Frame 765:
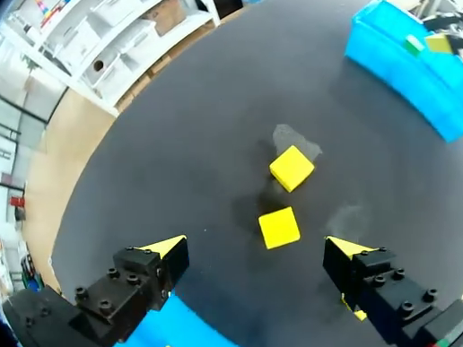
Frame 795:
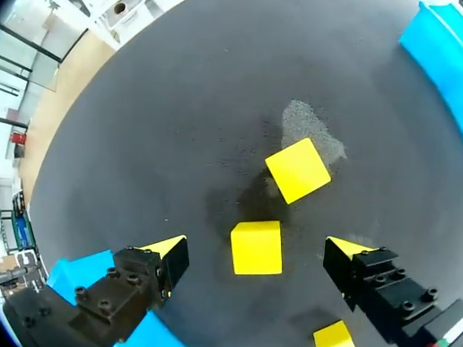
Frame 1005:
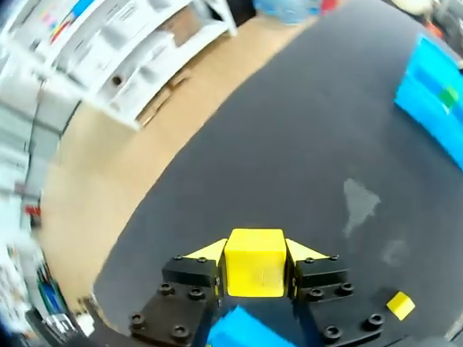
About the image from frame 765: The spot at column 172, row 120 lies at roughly 24cm from the camera.
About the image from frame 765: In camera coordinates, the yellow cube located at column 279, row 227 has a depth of 16cm.
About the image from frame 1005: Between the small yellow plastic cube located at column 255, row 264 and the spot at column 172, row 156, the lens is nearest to the small yellow plastic cube located at column 255, row 264.
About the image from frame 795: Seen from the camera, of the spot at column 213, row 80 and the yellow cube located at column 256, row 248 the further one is the spot at column 213, row 80.
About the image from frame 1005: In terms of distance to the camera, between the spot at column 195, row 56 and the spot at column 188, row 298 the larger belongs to the spot at column 195, row 56.
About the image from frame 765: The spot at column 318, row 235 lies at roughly 17cm from the camera.
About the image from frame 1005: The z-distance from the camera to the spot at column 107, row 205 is 135cm.
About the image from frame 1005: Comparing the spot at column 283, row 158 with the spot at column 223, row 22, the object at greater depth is the spot at column 223, row 22.
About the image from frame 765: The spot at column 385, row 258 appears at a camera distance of 6cm.
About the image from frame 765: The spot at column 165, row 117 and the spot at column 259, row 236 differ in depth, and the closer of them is the spot at column 259, row 236.
